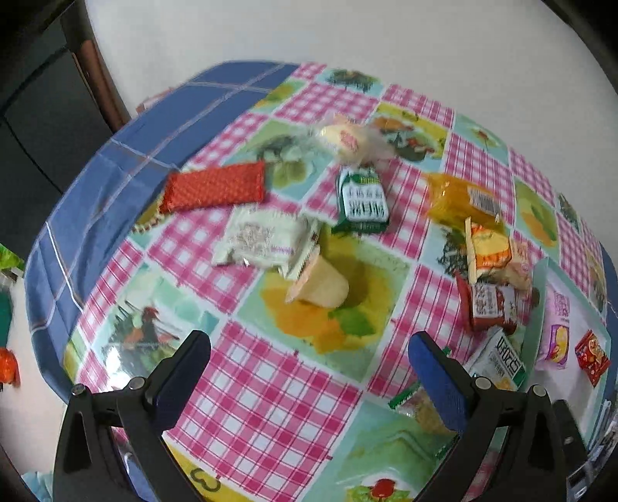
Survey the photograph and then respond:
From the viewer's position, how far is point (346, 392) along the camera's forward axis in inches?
6.32

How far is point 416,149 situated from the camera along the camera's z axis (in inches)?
10.28

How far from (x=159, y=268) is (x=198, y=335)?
15.0 cm

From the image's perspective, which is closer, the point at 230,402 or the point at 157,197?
the point at 230,402

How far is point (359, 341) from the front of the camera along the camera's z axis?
0.583 feet

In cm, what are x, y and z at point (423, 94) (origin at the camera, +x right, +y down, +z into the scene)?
(20.8, -30.6, 30.6)

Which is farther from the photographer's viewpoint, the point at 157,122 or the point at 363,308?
the point at 157,122

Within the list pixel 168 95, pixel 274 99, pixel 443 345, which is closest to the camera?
pixel 443 345

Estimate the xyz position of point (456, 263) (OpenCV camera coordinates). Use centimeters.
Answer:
(14.9, -0.2, 20.4)

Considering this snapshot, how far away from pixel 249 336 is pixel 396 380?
4.84 inches

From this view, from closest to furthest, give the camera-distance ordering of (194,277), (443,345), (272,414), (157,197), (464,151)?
1. (272,414)
2. (443,345)
3. (194,277)
4. (157,197)
5. (464,151)

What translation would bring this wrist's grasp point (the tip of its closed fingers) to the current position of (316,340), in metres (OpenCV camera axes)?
(0.007, 0.023, 0.048)

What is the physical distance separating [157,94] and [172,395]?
37.63 inches

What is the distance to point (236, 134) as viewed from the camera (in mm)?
277

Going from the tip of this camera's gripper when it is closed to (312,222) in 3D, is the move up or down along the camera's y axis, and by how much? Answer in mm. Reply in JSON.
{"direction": "up", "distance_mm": 72}

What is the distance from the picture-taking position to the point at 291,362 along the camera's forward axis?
17.1cm

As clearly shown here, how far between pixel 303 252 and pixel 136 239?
0.626 ft

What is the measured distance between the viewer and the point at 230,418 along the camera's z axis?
5.83 inches

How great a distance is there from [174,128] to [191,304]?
12.02 inches

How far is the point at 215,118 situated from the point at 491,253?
403 mm

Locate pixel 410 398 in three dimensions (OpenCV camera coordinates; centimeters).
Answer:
(7.6, 9.8, 14.4)

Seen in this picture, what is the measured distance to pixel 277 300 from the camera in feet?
0.626

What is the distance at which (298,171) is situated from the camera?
0.809 feet

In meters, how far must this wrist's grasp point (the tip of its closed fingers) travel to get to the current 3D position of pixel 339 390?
0.072

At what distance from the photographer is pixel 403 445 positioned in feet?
0.458

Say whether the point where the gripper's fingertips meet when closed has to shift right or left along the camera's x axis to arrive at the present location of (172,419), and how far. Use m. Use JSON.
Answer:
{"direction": "left", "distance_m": 0.048}

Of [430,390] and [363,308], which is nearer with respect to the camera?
[430,390]
